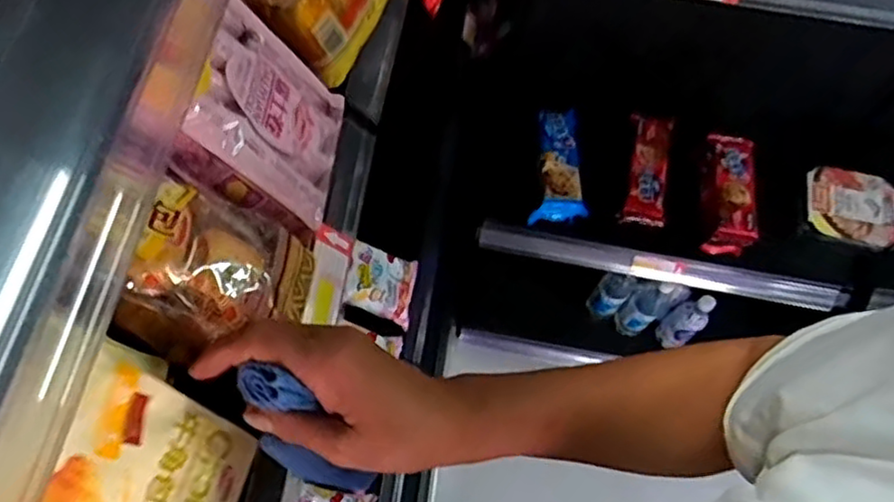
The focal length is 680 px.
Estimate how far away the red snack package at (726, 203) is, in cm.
127.4
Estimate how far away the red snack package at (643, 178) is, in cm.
130.3
